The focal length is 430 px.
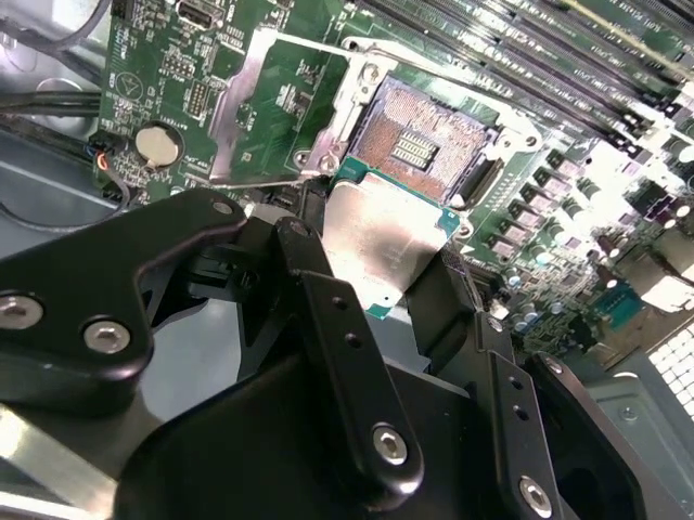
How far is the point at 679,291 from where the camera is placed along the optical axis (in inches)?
8.47

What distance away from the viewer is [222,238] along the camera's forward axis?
10.3cm

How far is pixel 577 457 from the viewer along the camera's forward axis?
97 millimetres

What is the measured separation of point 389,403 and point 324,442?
0.012 metres

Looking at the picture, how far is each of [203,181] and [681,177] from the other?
9.41 inches

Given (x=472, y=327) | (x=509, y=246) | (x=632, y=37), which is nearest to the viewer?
(x=472, y=327)

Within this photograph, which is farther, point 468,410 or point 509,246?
point 509,246

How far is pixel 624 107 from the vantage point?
0.189m

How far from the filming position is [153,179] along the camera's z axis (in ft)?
0.727

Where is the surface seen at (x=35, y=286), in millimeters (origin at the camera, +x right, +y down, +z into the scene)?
(-47, 4, 64)

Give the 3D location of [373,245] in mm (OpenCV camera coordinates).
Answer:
(10, -4, 149)

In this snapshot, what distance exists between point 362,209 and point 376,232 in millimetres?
10

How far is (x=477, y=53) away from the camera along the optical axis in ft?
0.590

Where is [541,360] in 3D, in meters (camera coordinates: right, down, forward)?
(0.053, 0.028, 0.115)

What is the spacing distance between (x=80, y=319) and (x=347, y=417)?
0.042m

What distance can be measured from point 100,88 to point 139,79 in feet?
0.110

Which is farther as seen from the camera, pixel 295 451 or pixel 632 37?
pixel 632 37

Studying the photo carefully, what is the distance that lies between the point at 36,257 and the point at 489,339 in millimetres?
102

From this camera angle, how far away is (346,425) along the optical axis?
64mm

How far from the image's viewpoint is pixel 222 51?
0.185 metres

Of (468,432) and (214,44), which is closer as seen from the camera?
(468,432)

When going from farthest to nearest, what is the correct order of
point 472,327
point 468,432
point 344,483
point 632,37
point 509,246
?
point 509,246
point 632,37
point 472,327
point 468,432
point 344,483

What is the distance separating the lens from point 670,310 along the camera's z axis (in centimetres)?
22.2
